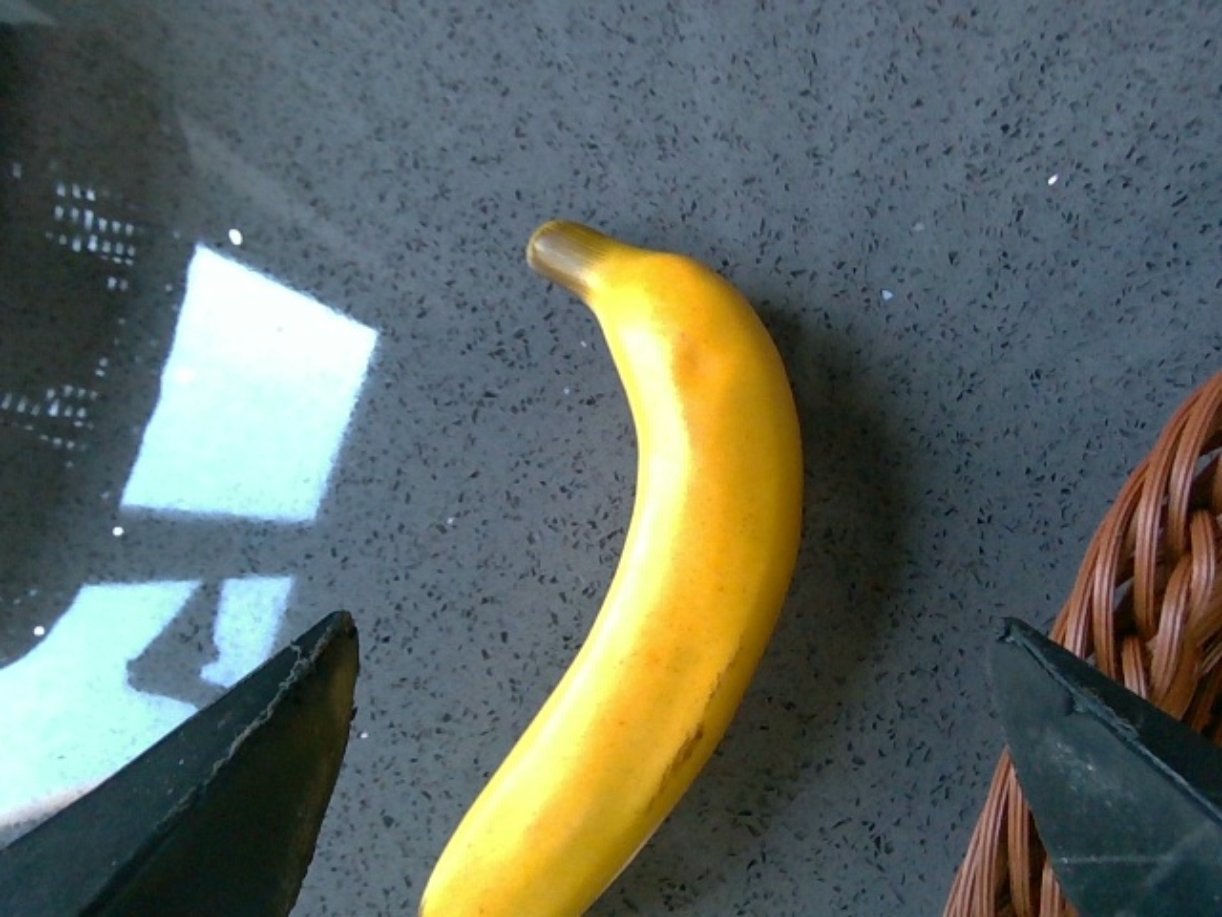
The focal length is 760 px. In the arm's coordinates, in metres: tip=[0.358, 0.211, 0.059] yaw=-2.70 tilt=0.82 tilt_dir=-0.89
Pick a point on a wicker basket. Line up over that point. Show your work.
Wicker basket: pixel (1138, 616)
Where the gripper would land: (721, 651)
Error right in the image ≈ 0.069 m
Error up in the image ≈ 0.005 m
Image right, in the arm's axes = (cos(yaw), sin(yaw)) = (cos(-2.70), sin(-2.70)) = (-0.904, -0.427)
Image up, in the arm's axes = (-sin(yaw), cos(yaw)) = (0.427, -0.904)
Move = error right · image right + error up · image up = 0.069 · (-0.904, -0.427) + 0.005 · (0.427, -0.904) = (-0.060, -0.034) m
Goal = tip + move = (0.358, 0.211) + (-0.060, -0.034) = (0.298, 0.177) m
Length of the move = √((-0.060)² + (-0.034)²) = 0.069 m
Already lined up (within 0.02 m)? 0.069 ≥ 0.02, so no
